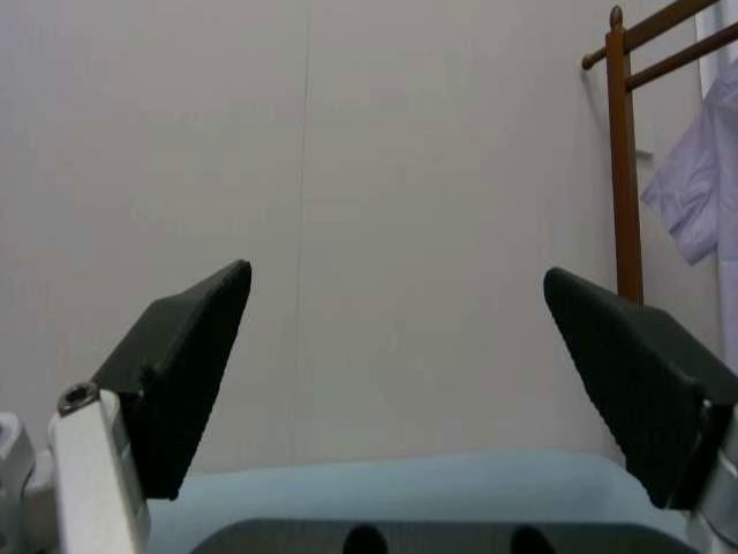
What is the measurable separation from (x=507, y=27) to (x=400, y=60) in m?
0.279

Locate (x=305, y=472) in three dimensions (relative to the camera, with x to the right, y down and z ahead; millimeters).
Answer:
(-96, 229, 589)

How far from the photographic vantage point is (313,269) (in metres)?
0.652

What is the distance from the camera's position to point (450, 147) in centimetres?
76.9

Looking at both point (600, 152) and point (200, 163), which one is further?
point (600, 152)

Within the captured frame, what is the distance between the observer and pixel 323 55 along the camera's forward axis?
0.704 m

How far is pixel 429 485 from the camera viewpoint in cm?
62.7

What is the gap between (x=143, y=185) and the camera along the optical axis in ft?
1.920

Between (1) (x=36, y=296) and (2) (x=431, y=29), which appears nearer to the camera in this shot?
(1) (x=36, y=296)

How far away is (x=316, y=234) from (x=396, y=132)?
228 mm

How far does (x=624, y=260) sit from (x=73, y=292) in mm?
1080

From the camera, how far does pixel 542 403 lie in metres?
0.760

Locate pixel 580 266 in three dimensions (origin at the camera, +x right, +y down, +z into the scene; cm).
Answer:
(48.8, -2.3, 84.3)

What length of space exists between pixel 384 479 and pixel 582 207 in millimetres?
646

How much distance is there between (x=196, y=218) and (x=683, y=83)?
4.088 ft

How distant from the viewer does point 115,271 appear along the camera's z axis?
0.556 meters

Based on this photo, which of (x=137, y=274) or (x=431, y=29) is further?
(x=431, y=29)

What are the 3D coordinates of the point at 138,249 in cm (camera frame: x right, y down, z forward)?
(-34.8, -3.4, 56.9)

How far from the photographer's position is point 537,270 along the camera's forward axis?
0.805 metres

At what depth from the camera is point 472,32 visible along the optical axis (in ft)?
2.639

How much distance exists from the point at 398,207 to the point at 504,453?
415 mm
